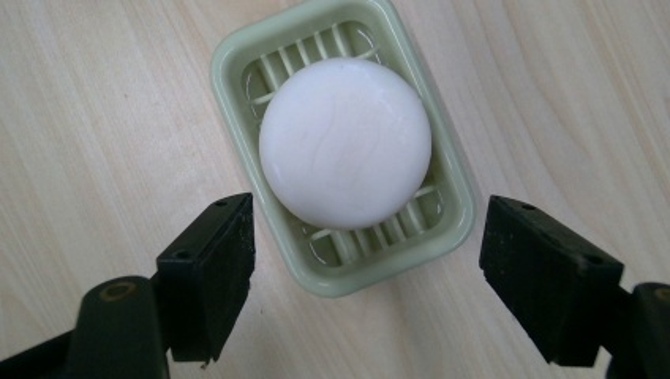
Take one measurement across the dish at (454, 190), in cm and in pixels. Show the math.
True size ≈ 8.6 cm
Edges: (250, 180), (439, 100)
Size in the image = √((439 − 250)² + (180 − 100)²) = 205 px
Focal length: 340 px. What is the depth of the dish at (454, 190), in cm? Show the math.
Distance = focal length × true size / size in the image = 340 × 8.6 / 205 = 14.3 cm
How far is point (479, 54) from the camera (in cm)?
17.5
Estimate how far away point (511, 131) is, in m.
0.18
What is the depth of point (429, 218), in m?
0.16
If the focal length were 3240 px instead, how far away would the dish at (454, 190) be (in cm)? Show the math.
Distance = focal length × true size / size in the image = 3240 × 8.6 / 205 = 135.9 cm
